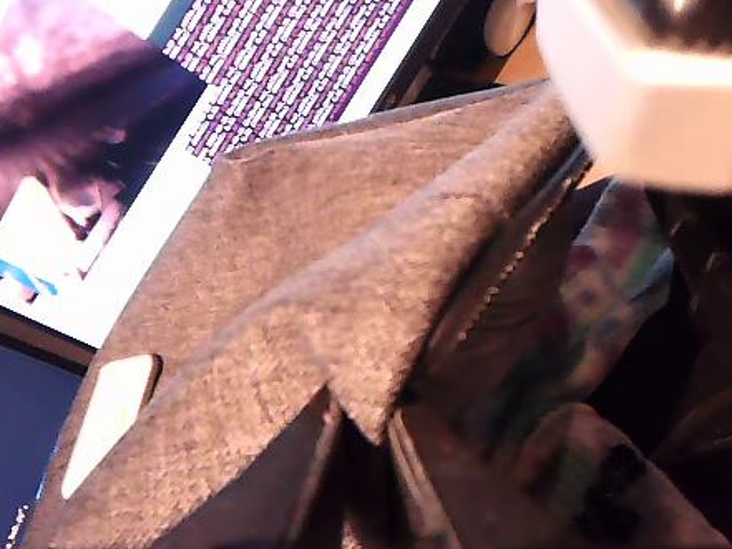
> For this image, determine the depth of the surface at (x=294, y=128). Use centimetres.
56.9 cm
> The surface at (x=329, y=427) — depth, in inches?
4.4 in
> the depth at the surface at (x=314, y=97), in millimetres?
568 mm
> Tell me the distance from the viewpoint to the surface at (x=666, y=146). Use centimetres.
12.9 cm
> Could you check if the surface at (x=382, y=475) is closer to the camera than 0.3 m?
yes
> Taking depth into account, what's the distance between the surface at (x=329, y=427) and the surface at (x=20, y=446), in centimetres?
47.2 cm
